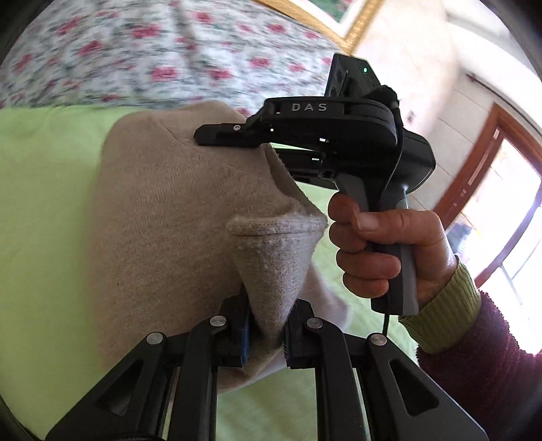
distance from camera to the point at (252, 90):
37.3 cm
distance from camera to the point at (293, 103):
9.9 cm
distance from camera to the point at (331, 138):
10.8 cm
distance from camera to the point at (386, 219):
10.8 cm
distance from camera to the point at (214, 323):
7.5 cm
